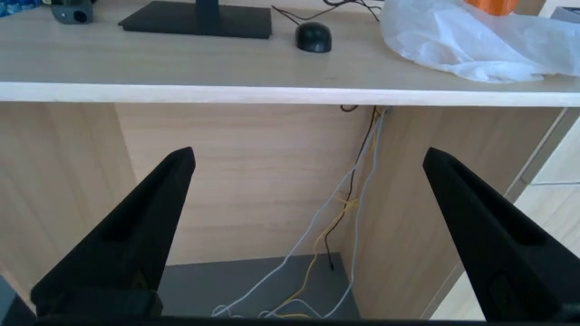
For this photo, is the point at column 533, row 54 or the point at column 299, row 233 closer to the camera?
=> The point at column 533, row 54 is in front.
Find the real distance, not the image one, between the point at column 104, row 268 and the point at column 533, row 54.
=> Just about 45.9cm.
Tell me the distance from the viewpoint to the point at column 104, row 268.
=> The depth is 7.2cm.
If I'm looking through this camera, how far away is the point at column 293, row 262?
=> I'd say 119.9cm.
